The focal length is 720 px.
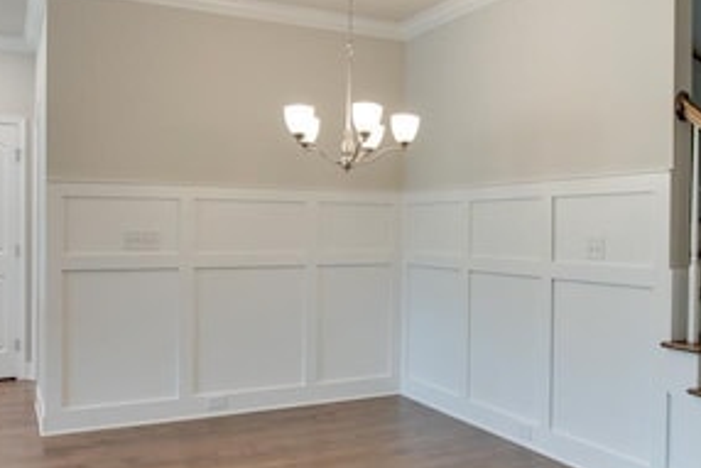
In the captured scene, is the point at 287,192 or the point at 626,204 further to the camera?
the point at 287,192

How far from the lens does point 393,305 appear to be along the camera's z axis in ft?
18.1

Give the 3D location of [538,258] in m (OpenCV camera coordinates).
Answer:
(1.11, 0.14, 4.12)

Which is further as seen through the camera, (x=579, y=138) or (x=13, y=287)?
(x=13, y=287)

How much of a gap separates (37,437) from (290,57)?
296 cm

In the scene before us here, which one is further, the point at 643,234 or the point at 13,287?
the point at 13,287

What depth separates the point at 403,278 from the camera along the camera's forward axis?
552 centimetres

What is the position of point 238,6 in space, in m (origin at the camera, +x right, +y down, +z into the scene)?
(-0.74, -1.56, 4.98)

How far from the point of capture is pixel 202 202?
4.96 metres

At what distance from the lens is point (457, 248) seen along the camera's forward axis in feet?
16.1

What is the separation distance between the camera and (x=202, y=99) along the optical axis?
4.94 m

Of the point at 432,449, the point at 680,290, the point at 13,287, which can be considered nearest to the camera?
the point at 680,290

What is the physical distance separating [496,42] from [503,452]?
2.52 metres

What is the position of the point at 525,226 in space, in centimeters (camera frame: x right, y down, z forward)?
(107, -5, 424)

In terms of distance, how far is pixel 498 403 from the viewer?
4451 millimetres

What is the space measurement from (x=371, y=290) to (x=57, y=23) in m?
2.74

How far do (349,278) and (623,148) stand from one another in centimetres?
242

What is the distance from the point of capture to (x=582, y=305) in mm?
3801

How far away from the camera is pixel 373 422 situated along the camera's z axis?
4.72 metres

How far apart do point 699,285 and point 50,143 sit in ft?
12.5

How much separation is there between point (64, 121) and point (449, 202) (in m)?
2.52

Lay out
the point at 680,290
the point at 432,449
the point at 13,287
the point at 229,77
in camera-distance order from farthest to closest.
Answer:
1. the point at 13,287
2. the point at 229,77
3. the point at 432,449
4. the point at 680,290

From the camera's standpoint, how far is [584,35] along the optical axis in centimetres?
378
